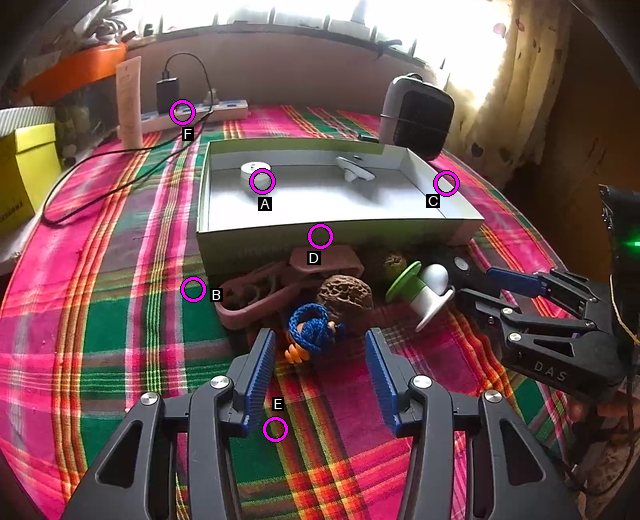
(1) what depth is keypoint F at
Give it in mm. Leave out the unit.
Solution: 311
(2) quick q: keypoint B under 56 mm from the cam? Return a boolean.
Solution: false
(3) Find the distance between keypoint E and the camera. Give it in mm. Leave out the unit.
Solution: 97
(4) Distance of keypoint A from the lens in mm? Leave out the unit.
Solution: 204
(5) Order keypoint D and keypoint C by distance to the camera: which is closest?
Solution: keypoint D
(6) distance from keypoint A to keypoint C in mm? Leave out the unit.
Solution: 189
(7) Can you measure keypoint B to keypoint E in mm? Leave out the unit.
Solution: 94
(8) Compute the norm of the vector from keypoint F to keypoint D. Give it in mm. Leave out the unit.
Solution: 385
